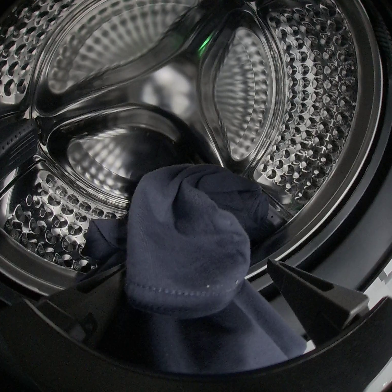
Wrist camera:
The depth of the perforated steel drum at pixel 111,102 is one hundred fifty-nine millimetres.
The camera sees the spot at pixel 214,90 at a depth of one hundred eighty-five millimetres.
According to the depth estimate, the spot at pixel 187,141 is two hundred thirty-five millimetres from the camera.
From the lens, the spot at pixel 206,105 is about one hundred ninety-seven millimetres away.
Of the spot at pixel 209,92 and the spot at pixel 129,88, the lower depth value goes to the spot at pixel 129,88.
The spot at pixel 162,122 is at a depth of two hundred four millimetres.
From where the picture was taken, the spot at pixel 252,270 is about one hundred seven millimetres away.
